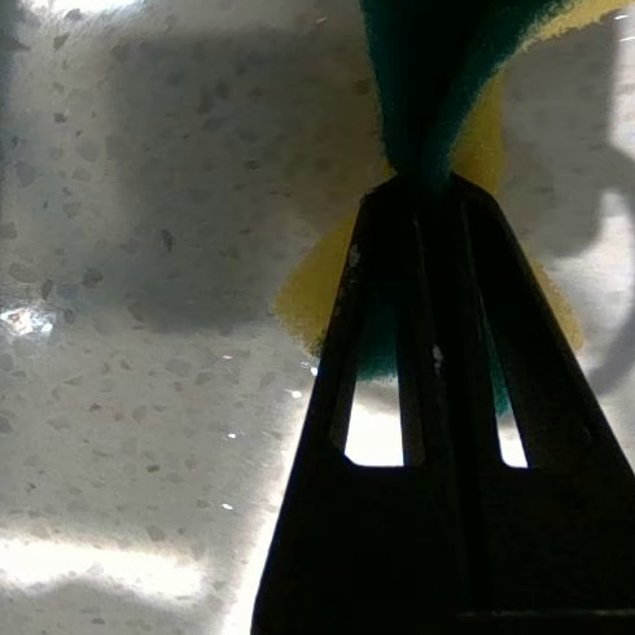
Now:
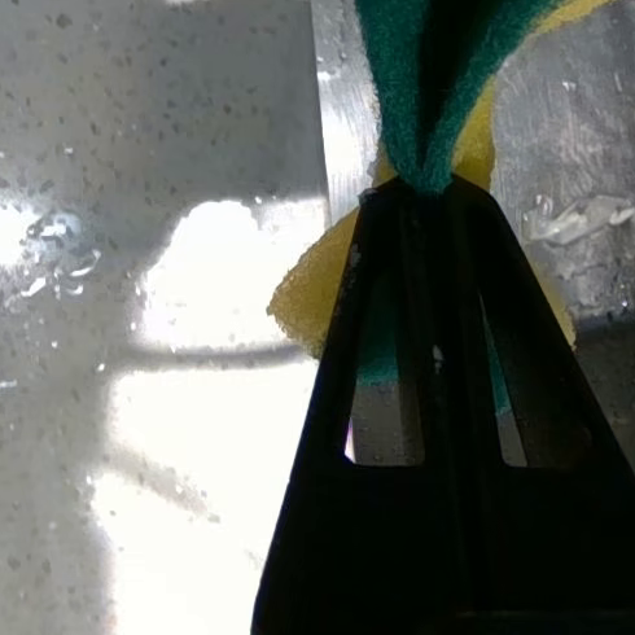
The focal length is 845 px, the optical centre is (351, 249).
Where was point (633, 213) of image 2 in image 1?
out of view
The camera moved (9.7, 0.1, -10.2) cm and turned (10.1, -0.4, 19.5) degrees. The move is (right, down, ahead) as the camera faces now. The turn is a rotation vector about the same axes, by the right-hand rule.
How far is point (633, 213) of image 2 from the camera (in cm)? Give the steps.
Same point in image 1: out of view, so can't triangulate
Depth by eye ≈ 54.3 cm
